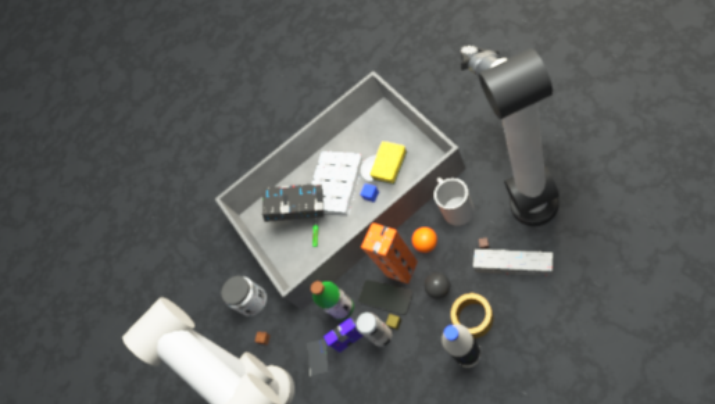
Input: Out of the surface at <414, 172> and the surface at <211, 147>, which one is the farther away?
Output: The surface at <211, 147> lies farther out.
Input: How far does the camera sit from the box located at <293, 202>? Roughly is fine.
Output: Its depth is about 1.7 m.
Input: How far away from the viewer does the mug located at <451, 197> sit? Roughly is fine.
Output: Roughly 1.7 m from the viewpoint.
